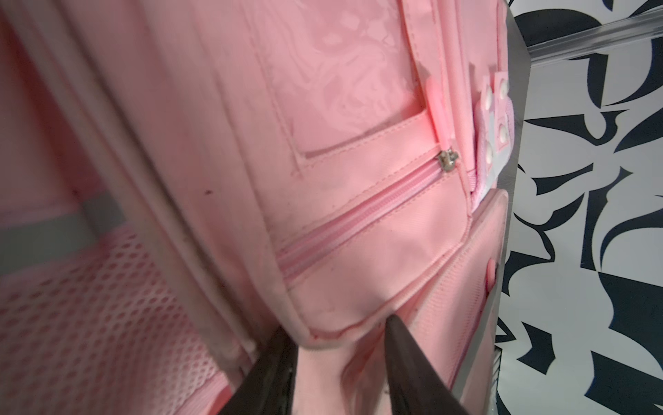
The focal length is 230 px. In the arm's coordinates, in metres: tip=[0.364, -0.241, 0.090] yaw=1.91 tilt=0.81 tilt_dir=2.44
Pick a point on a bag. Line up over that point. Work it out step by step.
Bag: pixel (295, 140)
Where the gripper would land: (336, 334)
Gap right in the image ≈ -0.019 m
Gap up in the image ≈ 0.070 m
Image right, in the arm's axes = (cos(yaw), sin(yaw)) = (cos(1.91), sin(1.91)) = (-0.333, 0.943)
Image up, in the arm's axes = (-sin(yaw), cos(yaw)) = (-0.943, -0.333)
Move = gap right · image right + gap up · image up = -0.019 · (-0.333, 0.943) + 0.070 · (-0.943, -0.333) = (-0.060, -0.041) m
Goal = tip + move = (0.364, -0.241) + (-0.060, -0.041) = (0.304, -0.282) m
Distance to move = √((-0.060)² + (-0.041)²) = 0.073 m
Lined up before moving (within 0.02 m)? 0.073 ≥ 0.02, so no
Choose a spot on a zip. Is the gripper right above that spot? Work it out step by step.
Zip: pixel (399, 189)
Where the gripper would land: (336, 334)
Gap right in the image ≈ 0.029 m
Gap up in the image ≈ 0.055 m
Image right, in the arm's axes = (cos(yaw), sin(yaw)) = (cos(1.91), sin(1.91)) = (-0.333, 0.943)
Image up, in the arm's axes = (-sin(yaw), cos(yaw)) = (-0.943, -0.333)
Move = gap right · image right + gap up · image up = 0.029 · (-0.333, 0.943) + 0.055 · (-0.943, -0.333) = (-0.062, 0.009) m
Goal = tip + move = (0.364, -0.241) + (-0.062, 0.009) = (0.302, -0.232) m
Distance to move = √((-0.062)² + 0.009²) = 0.063 m
Lined up (within 0.02 m)? 0.063 ≥ 0.02, so no
